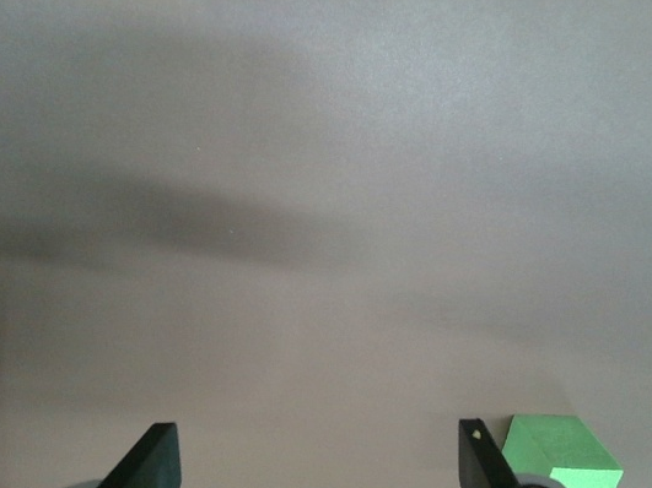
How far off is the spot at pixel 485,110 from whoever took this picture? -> about 0.293 meters
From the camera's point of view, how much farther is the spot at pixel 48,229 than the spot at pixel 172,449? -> about 0.151 meters
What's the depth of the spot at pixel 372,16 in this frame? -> about 0.269 meters
